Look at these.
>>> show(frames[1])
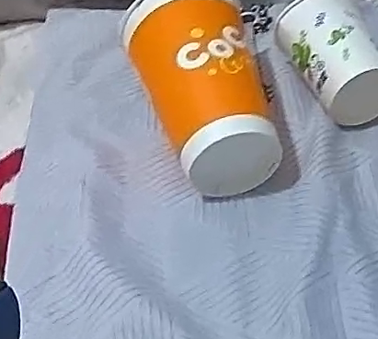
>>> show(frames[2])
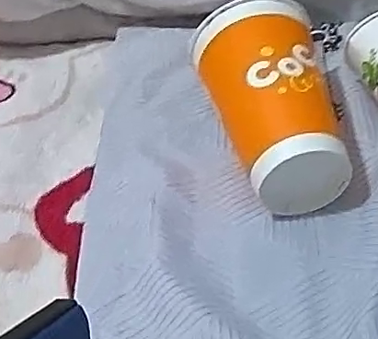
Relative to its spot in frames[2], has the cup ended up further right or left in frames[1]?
left
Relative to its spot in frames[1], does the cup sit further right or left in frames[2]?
right
